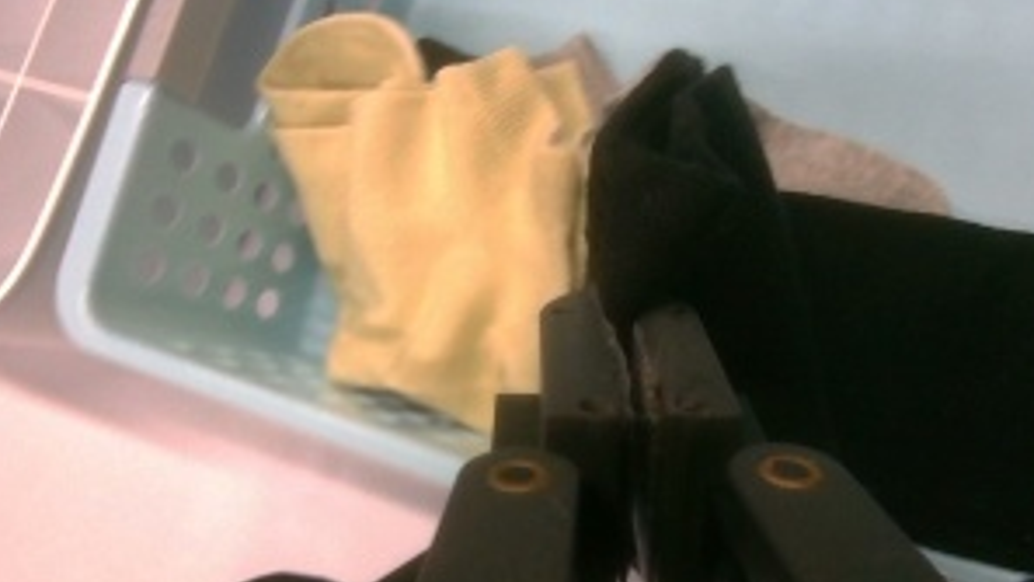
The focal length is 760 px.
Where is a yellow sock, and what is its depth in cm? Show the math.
Pixel: (450, 249)
Opposite edges: (368, 386), (443, 67)
Span in pixels = √((443 − 368)² + (386 − 67)²) = 328 px
Actual span ≈ 8.5 cm
Distance from the camera = focal length × actual span ÷ span in pixels = 760 × 8.5 ÷ 328 = 19.7 cm
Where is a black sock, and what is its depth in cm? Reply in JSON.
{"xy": [987, 388], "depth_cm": 19.0}
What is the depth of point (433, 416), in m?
0.194
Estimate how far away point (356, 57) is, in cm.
21.2
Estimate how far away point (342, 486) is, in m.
0.244
